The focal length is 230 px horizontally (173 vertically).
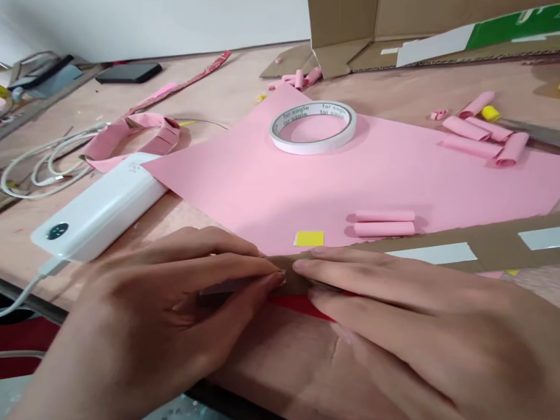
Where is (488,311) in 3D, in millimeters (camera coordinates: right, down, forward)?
(71, 46, 71)

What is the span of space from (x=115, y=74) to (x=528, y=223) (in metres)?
0.704

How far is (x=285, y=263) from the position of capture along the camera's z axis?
166 mm

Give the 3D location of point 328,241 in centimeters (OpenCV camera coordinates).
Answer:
(3.7, 3.2, 17.0)

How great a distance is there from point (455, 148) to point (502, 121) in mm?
54

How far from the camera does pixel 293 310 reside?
5.80 inches

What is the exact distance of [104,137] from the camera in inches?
13.35

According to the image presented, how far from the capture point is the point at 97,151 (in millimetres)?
333

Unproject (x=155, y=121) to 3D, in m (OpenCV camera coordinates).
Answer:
(-0.168, -0.160, 0.340)

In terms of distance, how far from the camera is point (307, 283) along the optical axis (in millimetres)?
154

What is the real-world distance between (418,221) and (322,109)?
0.196m

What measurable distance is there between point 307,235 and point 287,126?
0.178 metres

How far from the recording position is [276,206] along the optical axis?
0.669 ft

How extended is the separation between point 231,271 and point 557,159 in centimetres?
25.1

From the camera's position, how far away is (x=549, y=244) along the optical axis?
124mm

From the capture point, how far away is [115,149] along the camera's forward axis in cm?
35.3

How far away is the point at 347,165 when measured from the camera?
0.694 ft
